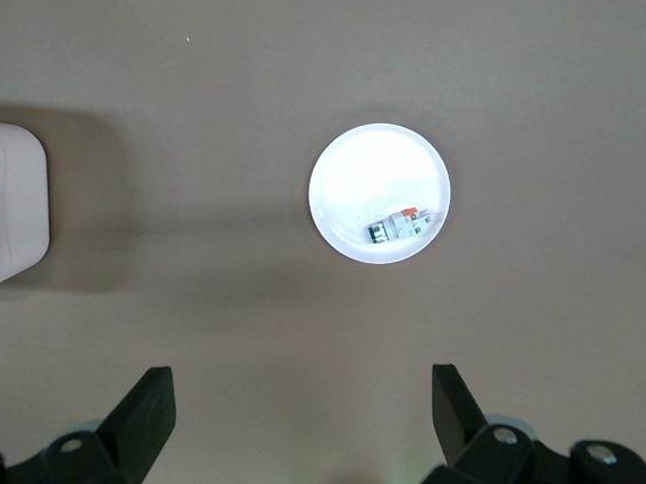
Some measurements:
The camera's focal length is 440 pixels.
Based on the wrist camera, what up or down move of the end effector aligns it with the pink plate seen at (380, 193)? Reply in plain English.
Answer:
Move 0.038 m up.
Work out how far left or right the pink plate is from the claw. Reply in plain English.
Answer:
0.078 m right.
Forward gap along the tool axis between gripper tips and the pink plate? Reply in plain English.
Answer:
Roughly 0.426 m ahead of the tips.
